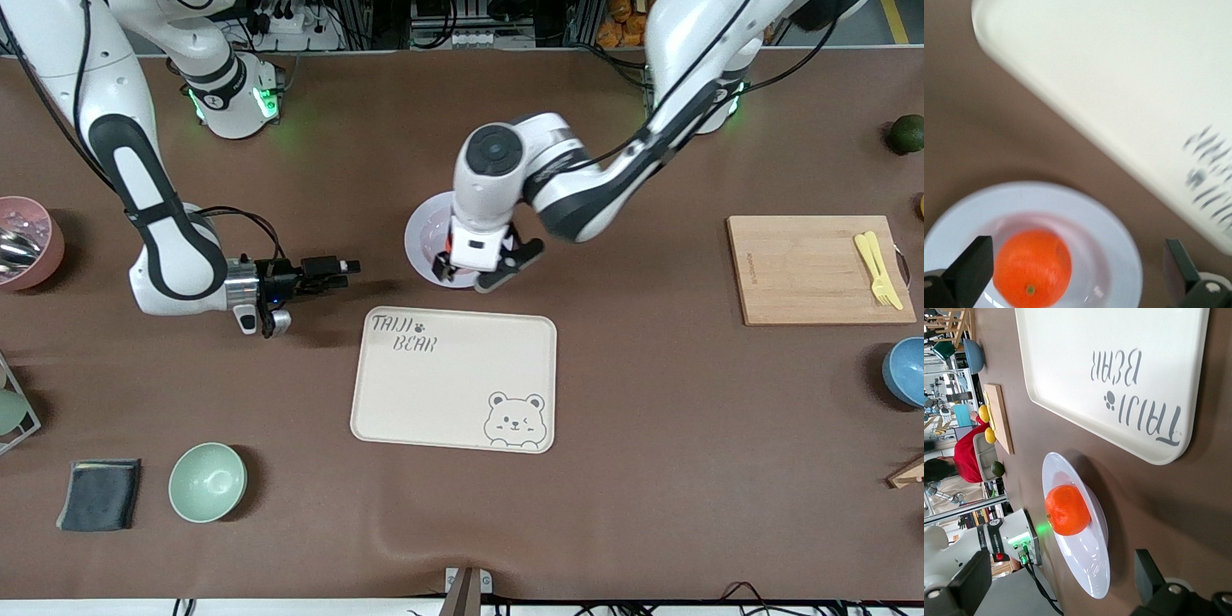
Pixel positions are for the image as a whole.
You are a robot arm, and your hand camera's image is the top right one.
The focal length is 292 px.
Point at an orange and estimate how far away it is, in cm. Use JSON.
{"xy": [1034, 269], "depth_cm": 24.1}
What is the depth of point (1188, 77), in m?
0.276
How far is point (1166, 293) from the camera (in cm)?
32.6
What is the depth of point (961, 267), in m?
0.119
